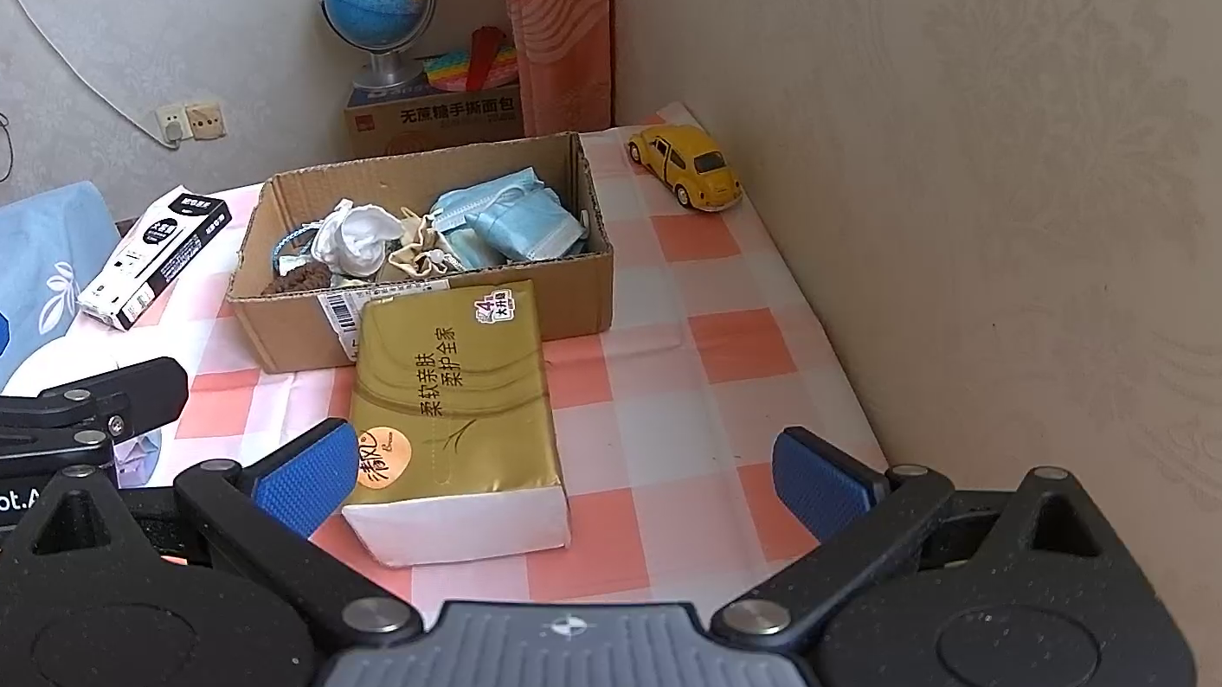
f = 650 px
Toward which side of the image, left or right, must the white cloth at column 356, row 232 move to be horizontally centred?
right
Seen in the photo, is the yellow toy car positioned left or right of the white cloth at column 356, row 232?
right
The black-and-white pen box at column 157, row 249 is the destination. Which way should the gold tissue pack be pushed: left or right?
left
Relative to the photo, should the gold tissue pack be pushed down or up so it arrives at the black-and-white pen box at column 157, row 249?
up
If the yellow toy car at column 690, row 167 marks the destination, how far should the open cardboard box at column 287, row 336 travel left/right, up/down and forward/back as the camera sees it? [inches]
right 10.1; up 4.7; forward 4.8
